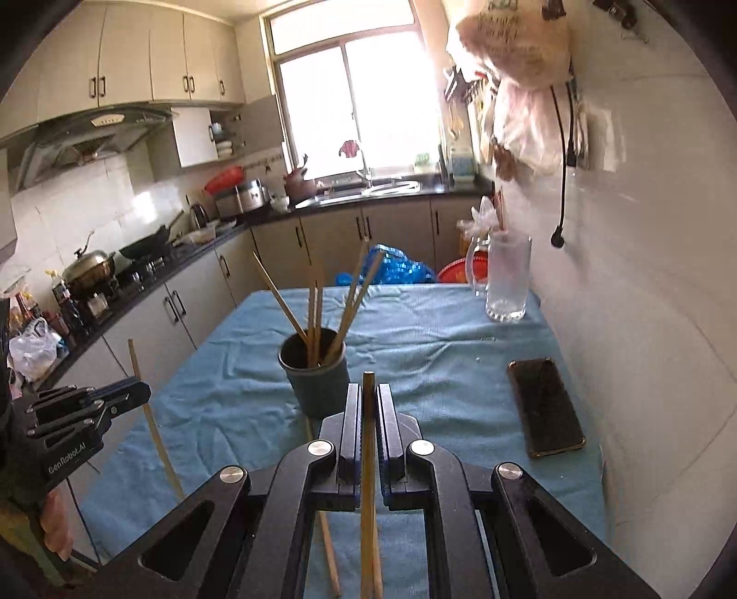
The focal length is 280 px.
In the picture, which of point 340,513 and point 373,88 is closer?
point 340,513

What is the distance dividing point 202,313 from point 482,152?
147.0 cm

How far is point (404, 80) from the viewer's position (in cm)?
145.0

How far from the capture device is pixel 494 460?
268 mm

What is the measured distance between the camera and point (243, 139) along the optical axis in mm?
1769

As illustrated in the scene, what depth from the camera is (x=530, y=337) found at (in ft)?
1.393

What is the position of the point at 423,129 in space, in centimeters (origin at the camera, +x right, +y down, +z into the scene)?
(42.2, -132.1, 163.1)

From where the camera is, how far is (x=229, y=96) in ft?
4.599

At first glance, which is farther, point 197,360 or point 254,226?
point 254,226

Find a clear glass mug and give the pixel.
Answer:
[507, 281]

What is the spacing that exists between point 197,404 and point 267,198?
167.9 cm

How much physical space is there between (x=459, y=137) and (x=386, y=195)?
2.182ft

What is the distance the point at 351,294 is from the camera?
29.9cm

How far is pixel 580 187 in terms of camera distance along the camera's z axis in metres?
0.418

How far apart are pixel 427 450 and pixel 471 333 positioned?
0.422m

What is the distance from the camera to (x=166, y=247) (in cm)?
120.8

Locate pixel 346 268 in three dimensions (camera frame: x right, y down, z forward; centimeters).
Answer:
(-9.9, -29.4, 165.4)

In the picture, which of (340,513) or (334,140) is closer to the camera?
(340,513)

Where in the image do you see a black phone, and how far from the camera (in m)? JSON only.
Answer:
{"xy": [546, 406], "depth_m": 0.300}
